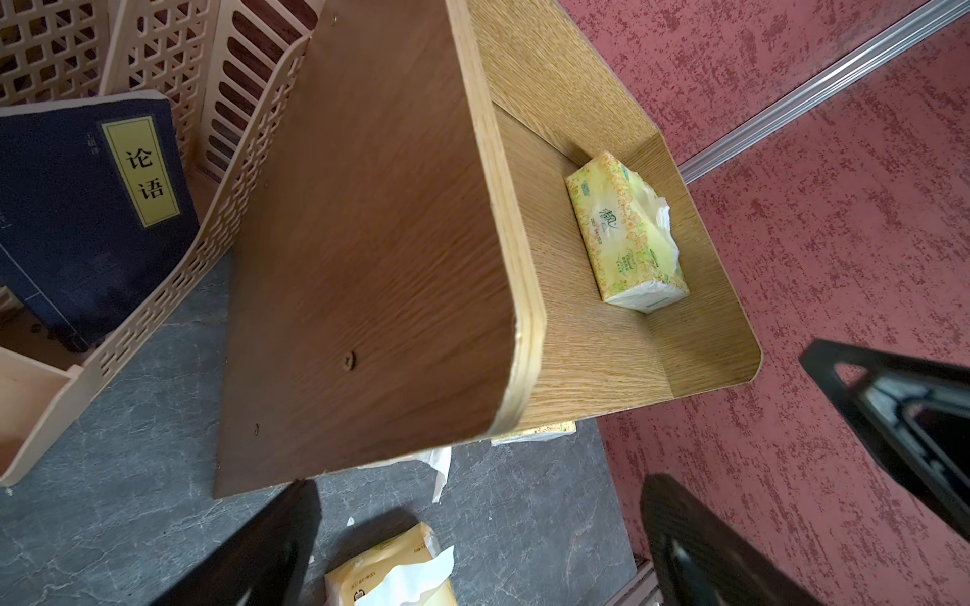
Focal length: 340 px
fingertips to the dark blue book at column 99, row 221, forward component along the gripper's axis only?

Roughly 202mm.

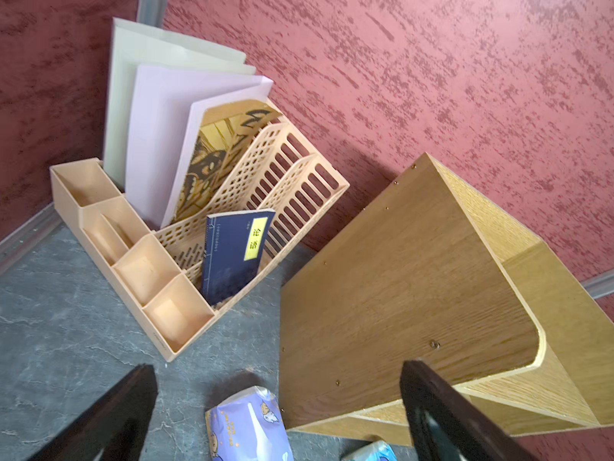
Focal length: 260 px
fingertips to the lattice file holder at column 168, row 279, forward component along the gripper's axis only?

Roughly 291mm.

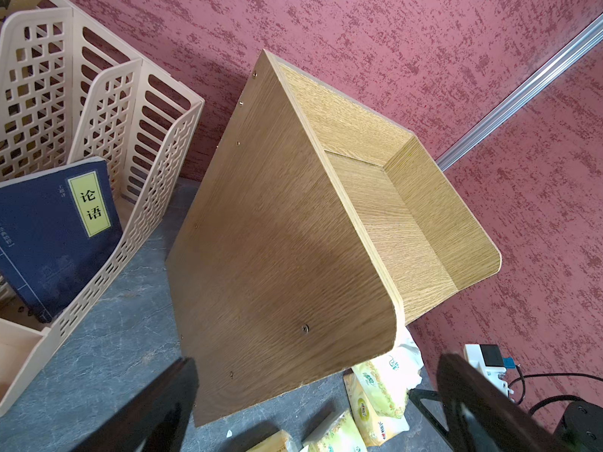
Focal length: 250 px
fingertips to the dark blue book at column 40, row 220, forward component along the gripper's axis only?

Roughly 202mm.

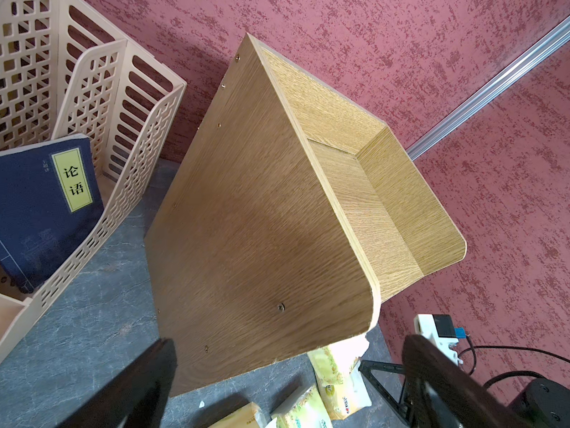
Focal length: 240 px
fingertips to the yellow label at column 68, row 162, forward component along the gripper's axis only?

Roughly 245mm.

